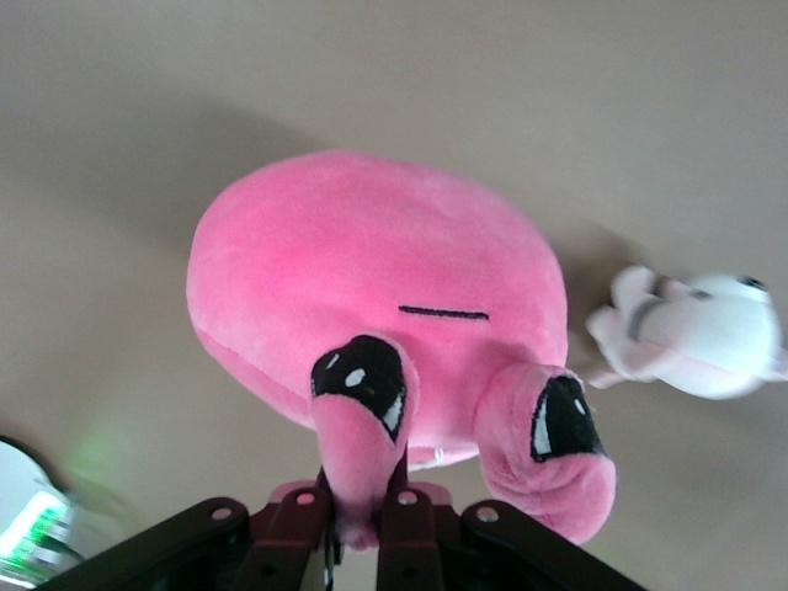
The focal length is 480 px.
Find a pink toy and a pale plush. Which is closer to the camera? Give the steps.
Pink toy: at (378, 296), depth: about 16.6 cm
Pale plush: at (702, 335), depth: about 39.6 cm
Compare the depths: 16.6 < 39.6
Closer: pink toy
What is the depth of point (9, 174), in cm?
45.4
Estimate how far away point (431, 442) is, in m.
0.177
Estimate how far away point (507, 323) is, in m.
0.175
